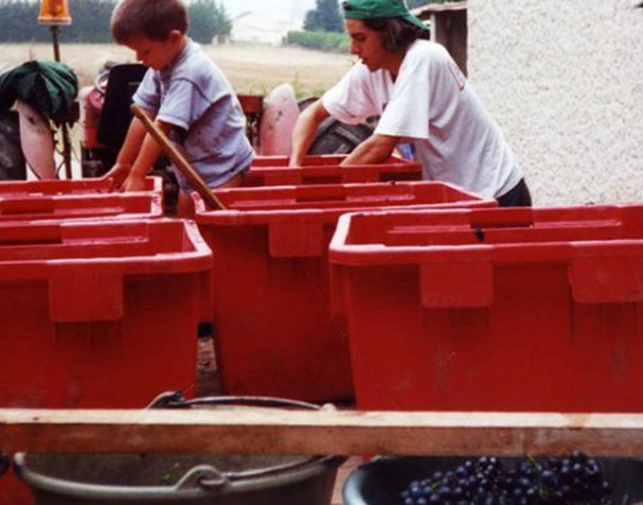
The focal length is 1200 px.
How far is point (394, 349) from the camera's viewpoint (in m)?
2.81

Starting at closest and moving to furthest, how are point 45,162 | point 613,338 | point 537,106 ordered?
point 613,338, point 45,162, point 537,106

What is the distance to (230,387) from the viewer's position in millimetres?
3798

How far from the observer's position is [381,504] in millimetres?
2256

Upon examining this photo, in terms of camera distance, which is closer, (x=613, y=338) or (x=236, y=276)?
(x=613, y=338)

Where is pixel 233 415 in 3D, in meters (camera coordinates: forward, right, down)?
(2.19, -0.16, 0.30)

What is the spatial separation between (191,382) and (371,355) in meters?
0.52

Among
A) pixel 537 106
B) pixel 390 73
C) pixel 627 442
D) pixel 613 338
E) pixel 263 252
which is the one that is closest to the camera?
pixel 627 442

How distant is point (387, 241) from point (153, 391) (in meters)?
0.82

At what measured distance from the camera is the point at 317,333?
12.2ft

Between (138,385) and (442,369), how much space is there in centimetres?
76

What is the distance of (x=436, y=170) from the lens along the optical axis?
4746 mm

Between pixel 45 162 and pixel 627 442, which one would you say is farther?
pixel 45 162

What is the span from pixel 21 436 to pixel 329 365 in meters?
1.68

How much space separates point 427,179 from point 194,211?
104 centimetres

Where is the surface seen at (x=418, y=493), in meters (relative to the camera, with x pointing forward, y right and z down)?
(2.13, 0.17, 0.43)

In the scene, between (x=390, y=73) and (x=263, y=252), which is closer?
(x=263, y=252)

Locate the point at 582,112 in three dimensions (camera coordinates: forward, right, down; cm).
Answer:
(904, 199, -107)

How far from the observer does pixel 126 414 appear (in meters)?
2.23

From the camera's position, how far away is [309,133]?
18.0 feet

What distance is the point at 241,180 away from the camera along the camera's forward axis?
16.4 feet

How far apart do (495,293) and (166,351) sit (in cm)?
83

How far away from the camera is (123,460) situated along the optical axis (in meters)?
2.59
